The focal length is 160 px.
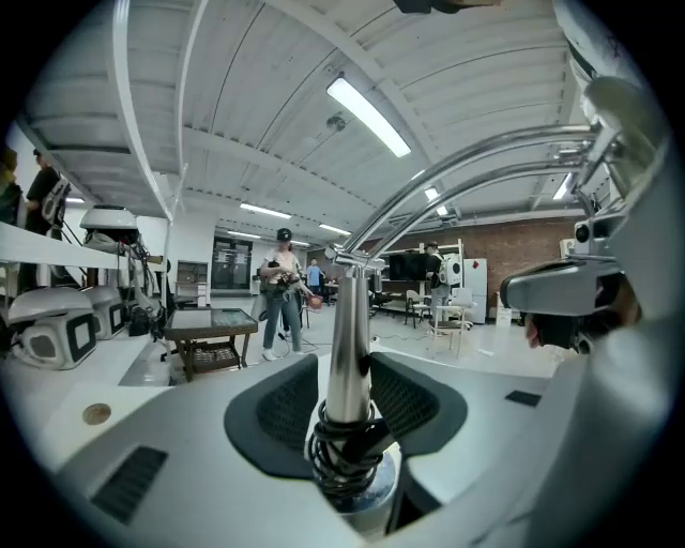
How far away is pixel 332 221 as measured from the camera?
195.27 inches

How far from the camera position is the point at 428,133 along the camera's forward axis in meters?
1.528

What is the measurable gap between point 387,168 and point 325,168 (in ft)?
3.456

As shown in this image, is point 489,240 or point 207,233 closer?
point 489,240

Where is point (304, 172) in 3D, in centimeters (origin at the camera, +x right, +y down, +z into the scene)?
(-62.5, -171.7, 253.9)

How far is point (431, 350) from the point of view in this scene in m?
1.967

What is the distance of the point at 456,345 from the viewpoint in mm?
2026

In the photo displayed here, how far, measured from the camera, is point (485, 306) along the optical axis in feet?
9.128

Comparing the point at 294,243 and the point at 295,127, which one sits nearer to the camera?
the point at 295,127

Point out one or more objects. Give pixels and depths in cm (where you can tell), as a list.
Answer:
- low table [209, 333]: 81.1 cm
- black cord [345, 451]

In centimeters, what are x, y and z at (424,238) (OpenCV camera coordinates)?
(248.3, -96.9, 441.2)

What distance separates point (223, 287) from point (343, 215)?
4.257m

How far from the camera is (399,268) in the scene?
4184 mm

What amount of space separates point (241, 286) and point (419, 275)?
524.4 centimetres

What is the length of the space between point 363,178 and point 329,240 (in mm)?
2644

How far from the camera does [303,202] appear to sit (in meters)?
3.756

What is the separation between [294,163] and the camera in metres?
2.331
